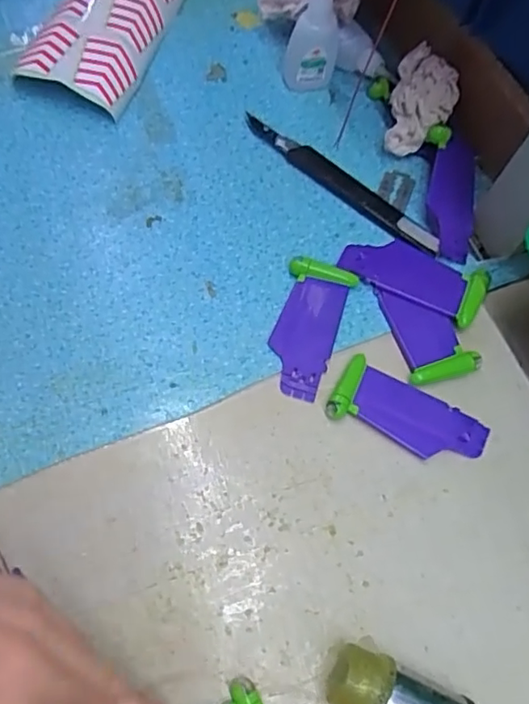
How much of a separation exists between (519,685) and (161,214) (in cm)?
34.5

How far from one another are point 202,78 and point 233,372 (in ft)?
0.778

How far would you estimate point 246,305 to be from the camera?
1.212ft

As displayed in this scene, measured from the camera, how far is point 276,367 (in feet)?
1.160

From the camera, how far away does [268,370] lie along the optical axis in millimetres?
352

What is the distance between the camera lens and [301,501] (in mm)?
323

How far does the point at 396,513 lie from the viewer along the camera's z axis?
1.072 feet

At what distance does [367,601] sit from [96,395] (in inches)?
7.57

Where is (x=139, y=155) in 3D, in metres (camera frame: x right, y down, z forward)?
(-0.091, -0.136, 0.408)

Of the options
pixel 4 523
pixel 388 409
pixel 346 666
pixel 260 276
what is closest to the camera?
pixel 346 666

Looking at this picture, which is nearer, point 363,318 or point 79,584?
point 79,584

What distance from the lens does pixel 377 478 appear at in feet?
1.092

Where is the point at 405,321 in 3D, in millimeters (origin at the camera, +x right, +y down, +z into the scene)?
(85, -16, 373)

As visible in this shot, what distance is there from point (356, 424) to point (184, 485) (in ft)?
0.353

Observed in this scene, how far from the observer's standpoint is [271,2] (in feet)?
1.436

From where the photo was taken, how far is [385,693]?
0.258 meters

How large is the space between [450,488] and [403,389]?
6.3cm

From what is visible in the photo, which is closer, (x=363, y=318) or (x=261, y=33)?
(x=363, y=318)

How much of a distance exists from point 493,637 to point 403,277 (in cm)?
21.3

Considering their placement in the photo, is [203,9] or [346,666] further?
[203,9]

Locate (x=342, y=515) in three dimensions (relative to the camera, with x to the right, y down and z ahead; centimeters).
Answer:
(4.2, 9.4, 32.2)

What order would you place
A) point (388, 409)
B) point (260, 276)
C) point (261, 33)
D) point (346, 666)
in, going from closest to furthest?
point (346, 666), point (388, 409), point (260, 276), point (261, 33)

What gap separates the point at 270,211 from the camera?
1.319 feet
